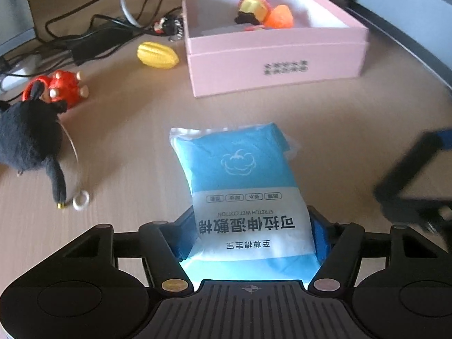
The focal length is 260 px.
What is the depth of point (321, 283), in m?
0.061
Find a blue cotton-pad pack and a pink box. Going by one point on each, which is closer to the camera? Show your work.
Blue cotton-pad pack: at (250, 210), depth ≈ 12.4 cm
Pink box: at (325, 45), depth ≈ 24.4 cm
Depths: 12.4 < 24.4
Closer to the camera: blue cotton-pad pack
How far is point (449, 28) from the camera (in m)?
0.235
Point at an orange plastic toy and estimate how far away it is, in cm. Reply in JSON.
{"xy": [62, 84], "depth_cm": 23.2}
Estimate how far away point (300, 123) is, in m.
0.239
